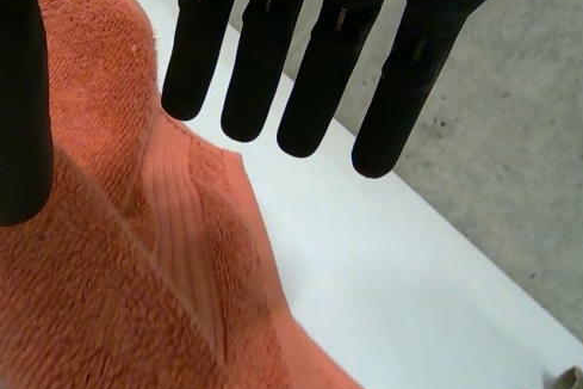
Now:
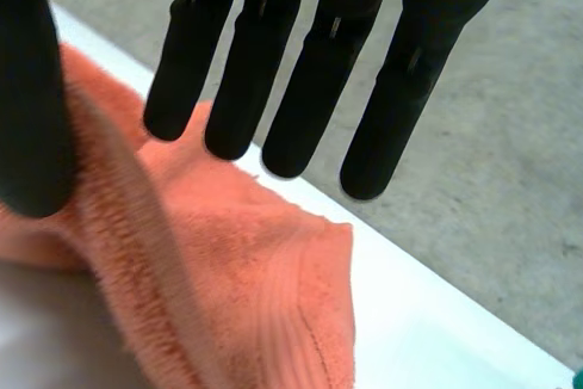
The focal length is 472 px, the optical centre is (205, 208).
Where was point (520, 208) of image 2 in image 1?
[573, 183]
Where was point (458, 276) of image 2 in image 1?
[492, 246]
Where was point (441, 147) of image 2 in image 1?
[498, 109]
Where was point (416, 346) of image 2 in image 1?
[432, 302]
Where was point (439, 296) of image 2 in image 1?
[467, 262]
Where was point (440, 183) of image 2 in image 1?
[490, 147]
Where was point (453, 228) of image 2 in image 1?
[496, 196]
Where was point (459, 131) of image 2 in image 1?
[521, 94]
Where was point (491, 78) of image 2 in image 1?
[570, 37]
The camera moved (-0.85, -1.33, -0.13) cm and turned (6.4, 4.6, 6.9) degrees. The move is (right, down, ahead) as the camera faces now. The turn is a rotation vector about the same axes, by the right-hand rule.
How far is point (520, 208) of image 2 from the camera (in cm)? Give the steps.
Match in image 1: (573, 183)
Lens distortion: small
Without the rotation = (573, 183) rotated by (-6.4, -4.6, -6.9) degrees = (512, 196)
Parallax in y = 196 - 208 = -12 px
Pixels from centre = 196 - 208 = -12 px
Depth = (focal length · move down - pixels from centre · move ahead) / parallax = (472 · (-1.33) - (-12) · (-0.13)) / (-12) = (-627.76 - 1.56) / (-12) = -629.32 / (-12) = 52.4 cm
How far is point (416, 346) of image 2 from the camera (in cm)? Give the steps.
Match in image 1: (432, 302)
Lens distortion: small
Without the rotation = (432, 302) rotated by (-6.4, -4.6, -6.9) degrees = (405, 328)
Parallax in y = 328 - 346 = -18 px
Pixels from centre = 328 - 208 = 120 px
Depth = (focal length · move down - pixels from centre · move ahead) / parallax = (472 · (-1.33) - 120 · (-0.13)) / (-18) = (-627.76 - (-15.6)) / (-18) = -612.16 / (-18) = 34.0 cm
